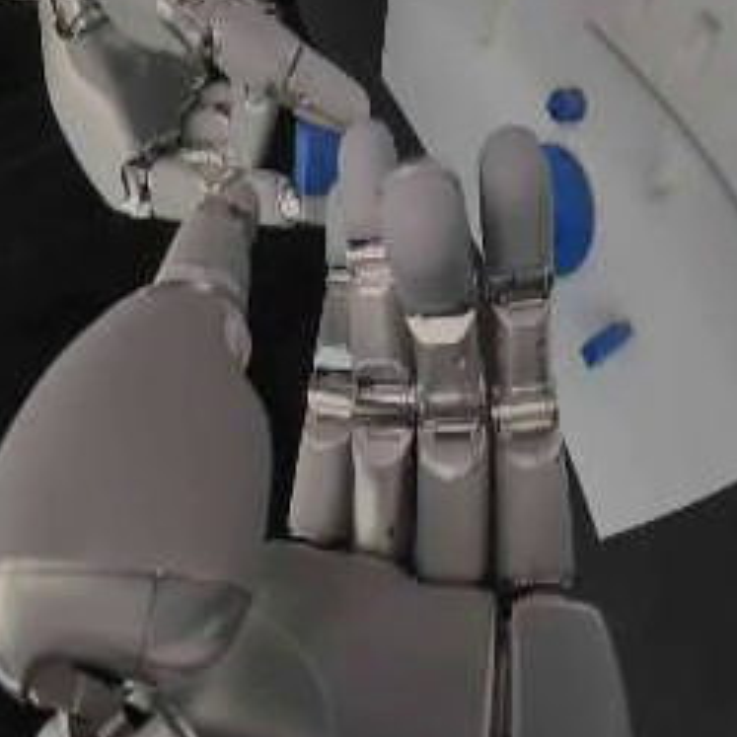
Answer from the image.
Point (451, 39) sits 235 mm from the camera.
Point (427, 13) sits 244 mm from the camera.
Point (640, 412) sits 186 mm from the camera.
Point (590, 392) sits 217 mm from the camera.
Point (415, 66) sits 292 mm from the camera.
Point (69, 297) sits 687 mm from the camera.
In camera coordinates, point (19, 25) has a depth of 811 mm.
